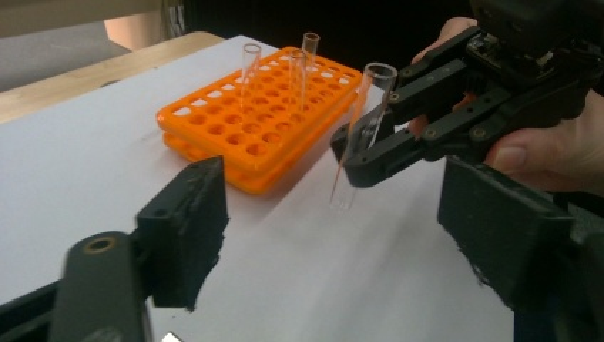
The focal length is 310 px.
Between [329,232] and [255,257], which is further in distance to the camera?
[329,232]

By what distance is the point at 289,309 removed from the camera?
0.220 m

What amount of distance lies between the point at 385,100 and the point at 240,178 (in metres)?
0.163

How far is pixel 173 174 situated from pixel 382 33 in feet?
3.073

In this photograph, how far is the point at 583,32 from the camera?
0.138m

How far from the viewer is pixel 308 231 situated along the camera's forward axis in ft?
0.893

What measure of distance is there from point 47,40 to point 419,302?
2474 millimetres

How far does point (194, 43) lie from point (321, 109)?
1.207 feet

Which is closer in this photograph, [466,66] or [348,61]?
[466,66]

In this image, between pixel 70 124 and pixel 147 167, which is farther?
pixel 70 124

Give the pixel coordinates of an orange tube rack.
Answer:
(215, 151)

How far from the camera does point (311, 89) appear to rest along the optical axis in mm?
371

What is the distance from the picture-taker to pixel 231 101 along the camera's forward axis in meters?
0.326

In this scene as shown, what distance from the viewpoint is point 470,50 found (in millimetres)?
175

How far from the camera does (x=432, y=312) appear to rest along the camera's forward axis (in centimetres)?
23.2

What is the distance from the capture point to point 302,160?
342 millimetres

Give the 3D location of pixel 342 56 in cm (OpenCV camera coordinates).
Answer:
(15.0, -42.3, 113.7)

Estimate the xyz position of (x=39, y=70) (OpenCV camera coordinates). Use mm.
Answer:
(-1375, -528, 1606)
